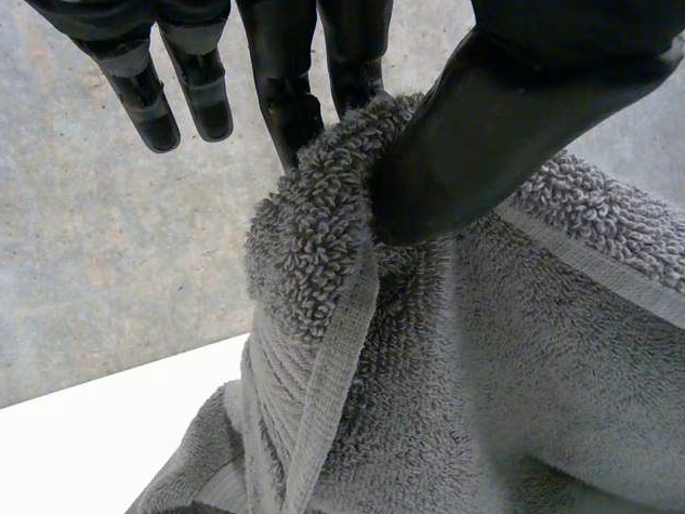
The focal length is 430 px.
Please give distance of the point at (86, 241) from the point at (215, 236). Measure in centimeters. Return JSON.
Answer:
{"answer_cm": 17.8}
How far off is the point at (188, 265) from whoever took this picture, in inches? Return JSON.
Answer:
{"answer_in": 25.7}
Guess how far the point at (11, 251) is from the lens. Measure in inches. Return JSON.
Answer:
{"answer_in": 22.2}
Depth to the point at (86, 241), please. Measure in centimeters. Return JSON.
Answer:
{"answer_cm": 59.5}
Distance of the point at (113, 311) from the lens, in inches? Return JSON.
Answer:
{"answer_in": 24.3}
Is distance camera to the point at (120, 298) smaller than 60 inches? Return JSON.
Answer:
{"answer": true}
